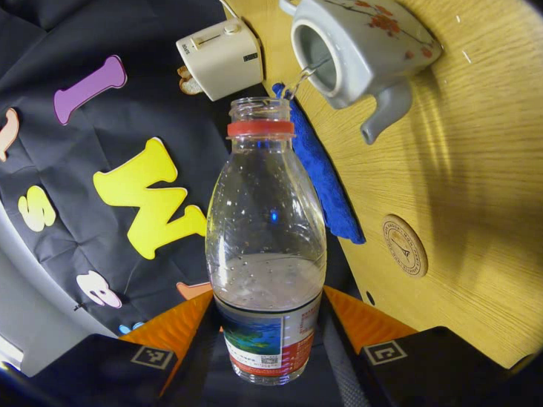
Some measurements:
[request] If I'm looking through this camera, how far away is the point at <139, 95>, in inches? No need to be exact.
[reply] 21 inches
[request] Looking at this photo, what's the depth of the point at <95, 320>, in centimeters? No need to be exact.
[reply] 78 centimeters
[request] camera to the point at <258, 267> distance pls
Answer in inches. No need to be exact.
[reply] 4 inches
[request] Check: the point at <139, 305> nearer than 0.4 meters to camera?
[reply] no
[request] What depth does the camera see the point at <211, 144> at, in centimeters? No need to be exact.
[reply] 58 centimeters
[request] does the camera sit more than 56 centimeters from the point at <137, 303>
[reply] yes
